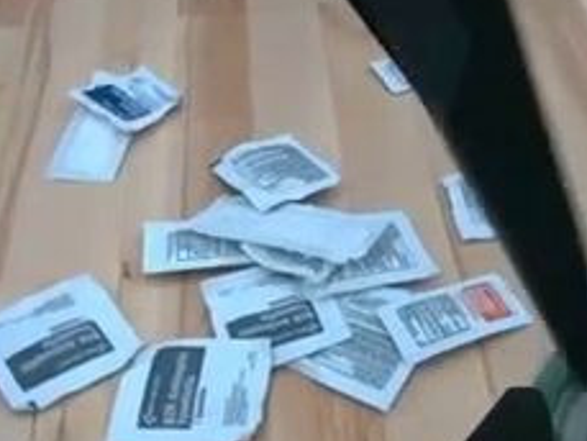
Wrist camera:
Prompt: Camera-to-surface at <496, 347> range? In inches, please. Reply in plain English.
Response: Judging by eye, the surface at <496, 347> is 13.3 in from the camera.

Prompt: As seen in the photo, which lies farther from the camera: the surface at <480, 216> or the surface at <578, 67>? Reply in plain English.
Response: Out of the surface at <480, 216> and the surface at <578, 67>, the one further from the camera is the surface at <578, 67>.

Prompt: Roughly how far is the surface at <234, 106> from the surface at <32, 152> in the actual scene? In inches, please. Reply in plain English.
Response: Straight-line distance, the surface at <234, 106> to the surface at <32, 152>: 4.1 in.

Prompt: Is the surface at <201, 60> more distant from the camera than 9.8 in? (Y/N)
Response: Y

Prompt: Quick check: how far is the surface at <429, 191> from the surface at <578, 67>? In inches, please. Reply in plain English.
Response: Taking depth into account, the surface at <429, 191> and the surface at <578, 67> are 5.9 in apart.

Prompt: Tell me how far into the scene the surface at <234, 106> sits, measured from the camera. In inches, please. Reply in plain English.
Response: The surface at <234, 106> is at a depth of 18.7 in.

